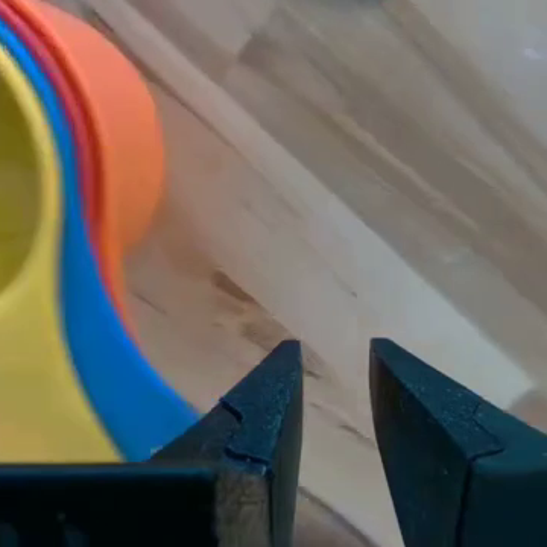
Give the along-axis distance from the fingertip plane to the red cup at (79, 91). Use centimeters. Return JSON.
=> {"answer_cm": 1.1}
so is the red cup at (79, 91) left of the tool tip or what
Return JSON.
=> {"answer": true}
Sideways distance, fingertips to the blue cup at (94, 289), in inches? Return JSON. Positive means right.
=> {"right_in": -2.0}
